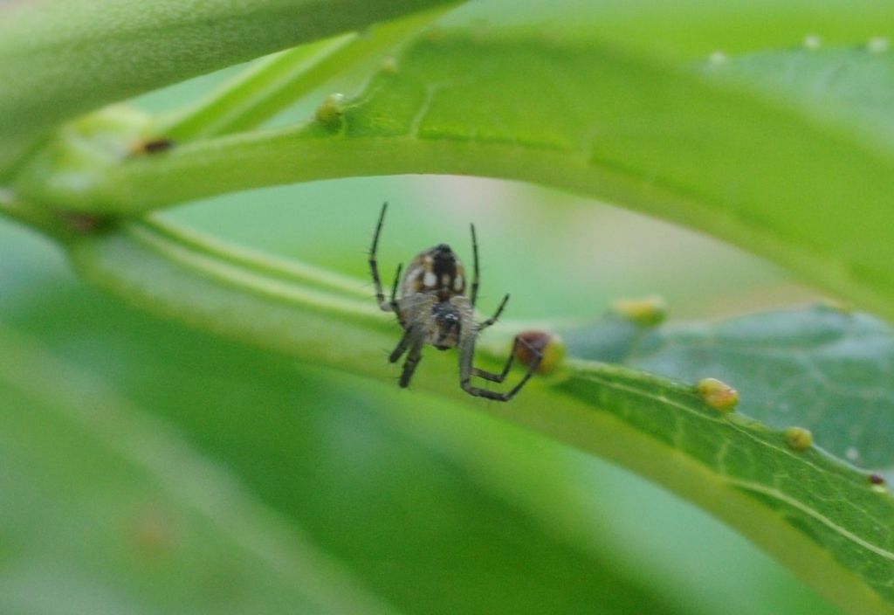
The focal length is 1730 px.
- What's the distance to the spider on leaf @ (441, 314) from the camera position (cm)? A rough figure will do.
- roughly 8 cm
